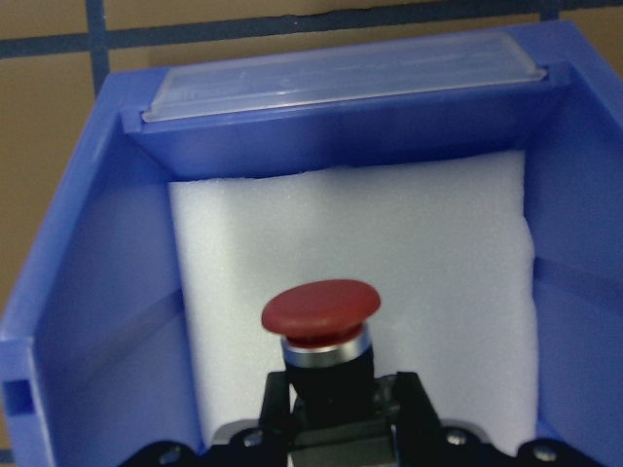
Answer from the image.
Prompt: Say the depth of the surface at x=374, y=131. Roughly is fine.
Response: ~0.19 m

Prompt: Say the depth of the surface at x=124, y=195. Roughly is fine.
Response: ~0.18 m

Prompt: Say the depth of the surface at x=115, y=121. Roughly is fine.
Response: ~0.18 m

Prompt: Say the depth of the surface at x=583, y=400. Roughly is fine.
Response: ~0.18 m

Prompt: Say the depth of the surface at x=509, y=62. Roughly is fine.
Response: ~0.18 m

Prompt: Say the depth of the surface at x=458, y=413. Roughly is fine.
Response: ~0.23 m

